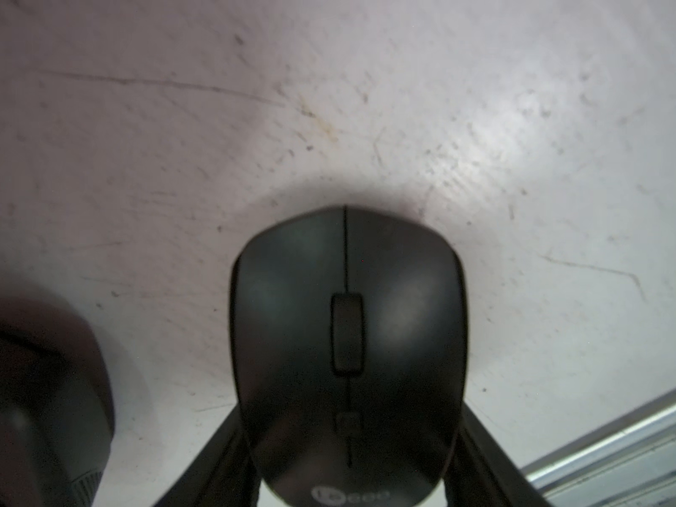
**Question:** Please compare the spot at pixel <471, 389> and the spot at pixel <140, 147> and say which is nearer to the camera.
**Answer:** The spot at pixel <140, 147> is nearer the lens.

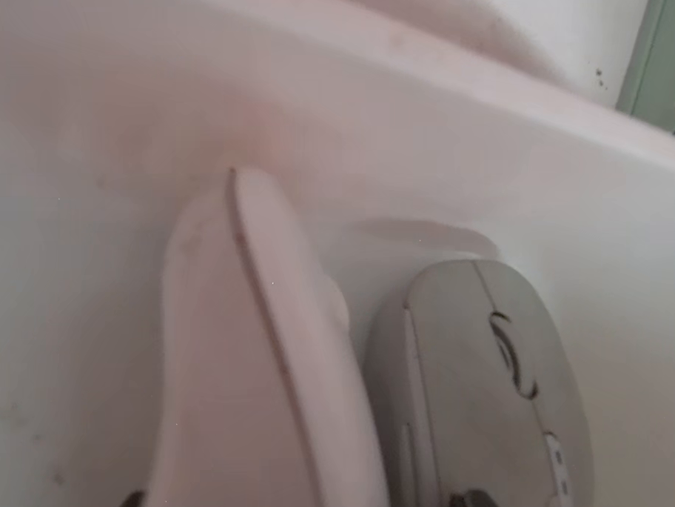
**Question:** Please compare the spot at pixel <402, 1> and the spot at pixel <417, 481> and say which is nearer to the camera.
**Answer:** The spot at pixel <417, 481> is nearer the lens.

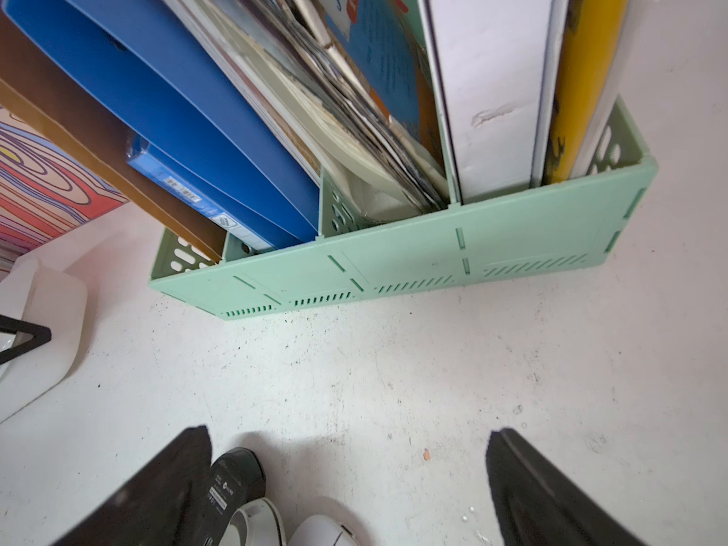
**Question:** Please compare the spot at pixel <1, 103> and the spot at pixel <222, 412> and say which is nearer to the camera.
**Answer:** The spot at pixel <1, 103> is nearer the lens.

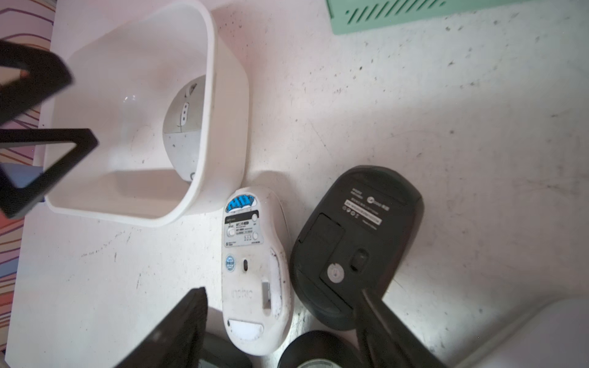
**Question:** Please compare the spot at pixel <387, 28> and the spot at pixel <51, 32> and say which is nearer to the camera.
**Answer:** The spot at pixel <387, 28> is nearer the lens.

